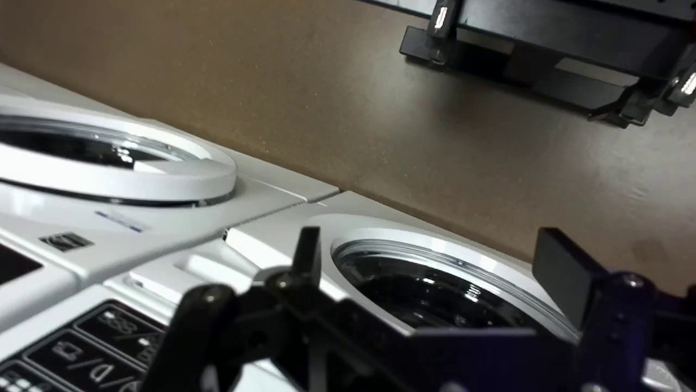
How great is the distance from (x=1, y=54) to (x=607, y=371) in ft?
6.488

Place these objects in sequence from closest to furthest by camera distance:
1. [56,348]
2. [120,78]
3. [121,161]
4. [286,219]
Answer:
[56,348] < [286,219] < [121,161] < [120,78]

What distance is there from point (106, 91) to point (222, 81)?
1.462 ft

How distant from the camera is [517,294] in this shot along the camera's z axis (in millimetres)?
717

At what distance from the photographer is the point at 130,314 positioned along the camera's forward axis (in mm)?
327

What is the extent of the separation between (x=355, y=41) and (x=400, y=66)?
14.6cm

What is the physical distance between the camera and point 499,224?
42.13 inches

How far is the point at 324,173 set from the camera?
46.52 inches

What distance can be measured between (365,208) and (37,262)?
0.673m

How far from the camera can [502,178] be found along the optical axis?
105.6 cm

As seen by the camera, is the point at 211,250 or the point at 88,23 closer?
the point at 211,250

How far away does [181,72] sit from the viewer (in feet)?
4.164

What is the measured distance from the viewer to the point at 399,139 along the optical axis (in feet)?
3.653

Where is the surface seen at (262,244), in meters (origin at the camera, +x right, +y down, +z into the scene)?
(-0.106, 0.056, 0.481)

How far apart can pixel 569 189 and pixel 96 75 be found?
1507mm

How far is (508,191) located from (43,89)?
1.336 meters

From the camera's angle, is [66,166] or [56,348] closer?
[56,348]

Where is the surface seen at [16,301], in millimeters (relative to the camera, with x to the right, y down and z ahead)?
(-243, 76, 291)

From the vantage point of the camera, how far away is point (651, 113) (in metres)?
0.951

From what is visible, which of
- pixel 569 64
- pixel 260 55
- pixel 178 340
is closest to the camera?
pixel 178 340

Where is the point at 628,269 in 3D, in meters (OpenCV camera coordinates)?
(0.697, 0.180, 1.003)

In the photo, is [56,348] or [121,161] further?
[121,161]

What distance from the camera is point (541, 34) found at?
14.30 inches
